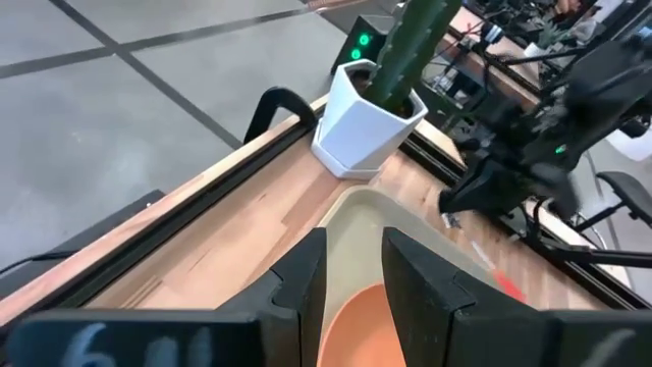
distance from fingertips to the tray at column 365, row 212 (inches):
15
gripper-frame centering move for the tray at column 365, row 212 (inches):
right 2, down 6
